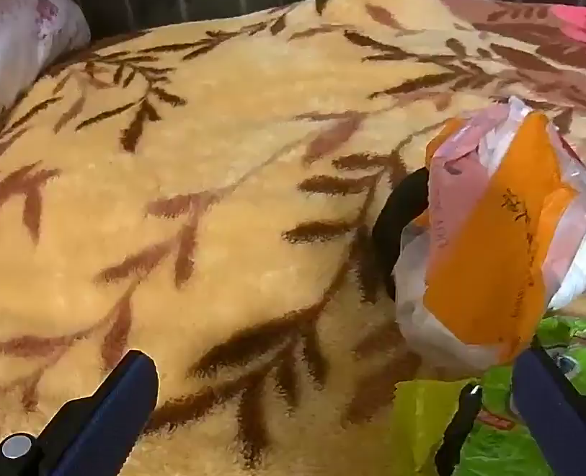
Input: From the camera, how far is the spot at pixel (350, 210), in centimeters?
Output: 26 cm
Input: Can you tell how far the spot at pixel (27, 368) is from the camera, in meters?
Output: 0.20 m
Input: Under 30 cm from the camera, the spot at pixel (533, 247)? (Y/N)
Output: Y
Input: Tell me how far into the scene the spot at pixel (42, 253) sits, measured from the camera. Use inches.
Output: 10 in
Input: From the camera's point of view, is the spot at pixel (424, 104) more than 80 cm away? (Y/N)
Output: N
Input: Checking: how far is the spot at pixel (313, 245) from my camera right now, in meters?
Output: 0.24 m
